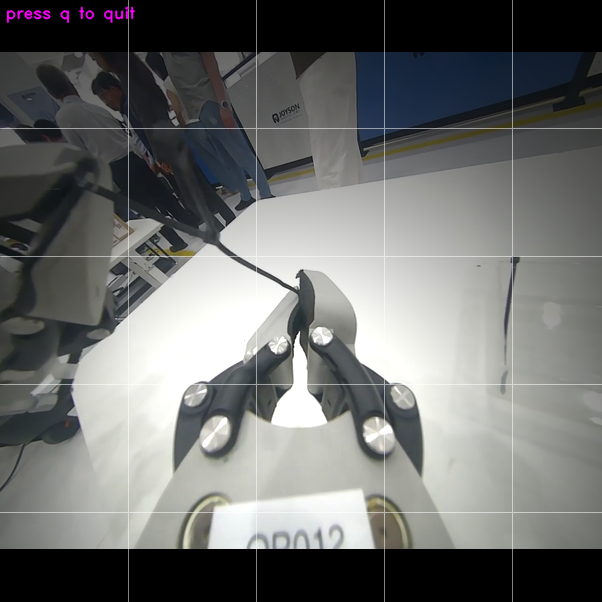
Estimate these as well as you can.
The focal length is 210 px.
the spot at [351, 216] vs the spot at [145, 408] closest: spot at [145, 408]
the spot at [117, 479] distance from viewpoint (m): 0.217
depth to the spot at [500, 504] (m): 0.119
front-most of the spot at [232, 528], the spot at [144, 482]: spot at [232, 528]
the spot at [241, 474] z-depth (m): 0.050
